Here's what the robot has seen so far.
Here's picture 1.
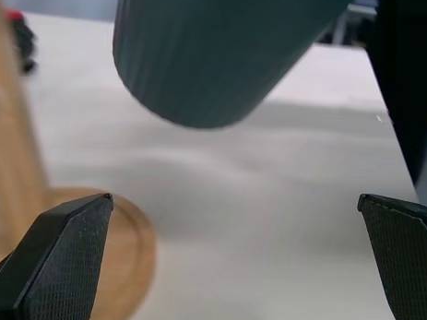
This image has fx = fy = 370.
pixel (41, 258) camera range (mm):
63
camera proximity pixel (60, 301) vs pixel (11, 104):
pixel (60, 301)
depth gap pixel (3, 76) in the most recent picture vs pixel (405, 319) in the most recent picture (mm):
73
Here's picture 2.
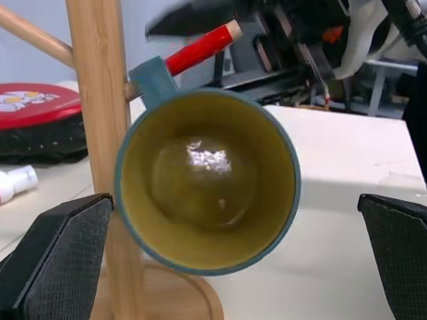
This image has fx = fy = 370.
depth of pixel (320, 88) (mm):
226
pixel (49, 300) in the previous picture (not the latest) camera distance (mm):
62
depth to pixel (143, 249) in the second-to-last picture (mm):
212
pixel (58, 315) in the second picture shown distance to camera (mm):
65
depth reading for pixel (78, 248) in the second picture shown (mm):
76
